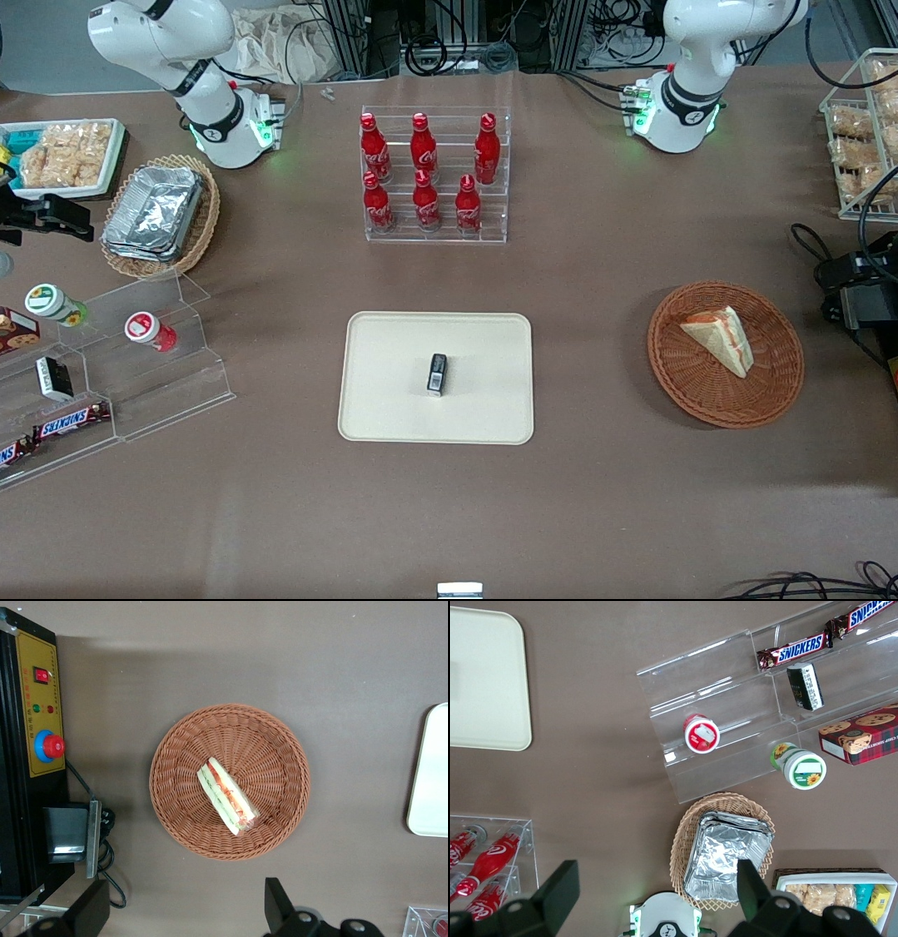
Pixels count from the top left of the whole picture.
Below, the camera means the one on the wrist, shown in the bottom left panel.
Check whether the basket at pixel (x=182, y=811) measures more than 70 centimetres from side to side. no
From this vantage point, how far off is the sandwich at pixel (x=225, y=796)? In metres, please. 0.465 metres
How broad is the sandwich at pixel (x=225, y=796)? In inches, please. 2.2 inches
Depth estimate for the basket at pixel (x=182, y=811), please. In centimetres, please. 54.9 centimetres
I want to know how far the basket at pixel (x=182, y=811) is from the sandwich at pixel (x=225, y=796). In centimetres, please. 12.8 centimetres
